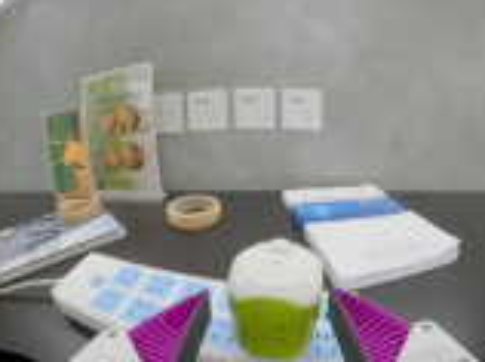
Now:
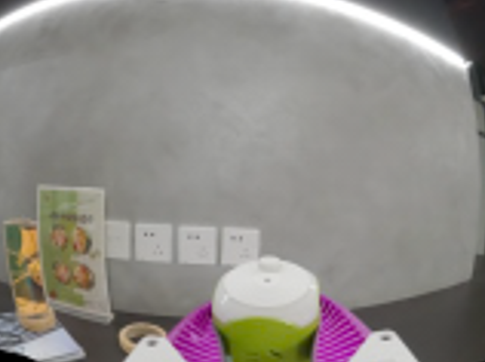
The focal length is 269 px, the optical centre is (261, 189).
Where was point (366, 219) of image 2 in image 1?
[432, 93]
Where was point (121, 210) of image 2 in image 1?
[171, 83]
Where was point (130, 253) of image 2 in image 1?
[183, 124]
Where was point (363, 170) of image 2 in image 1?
[425, 42]
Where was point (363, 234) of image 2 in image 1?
[430, 108]
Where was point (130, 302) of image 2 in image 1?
[183, 178]
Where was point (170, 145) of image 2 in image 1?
[220, 15]
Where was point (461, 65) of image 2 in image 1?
out of view
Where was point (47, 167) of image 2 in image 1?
[92, 61]
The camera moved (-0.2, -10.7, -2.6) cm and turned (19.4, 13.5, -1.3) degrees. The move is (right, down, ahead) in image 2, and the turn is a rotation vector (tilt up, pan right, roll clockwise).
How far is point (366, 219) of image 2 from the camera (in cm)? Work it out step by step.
In image 1: (432, 93)
Lens distortion: too large to triangulate
Estimated depth ~ 69.3 cm
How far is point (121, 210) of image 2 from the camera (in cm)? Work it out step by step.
In image 1: (171, 83)
Lens distortion: too large to triangulate
Estimated depth ~ 56.6 cm
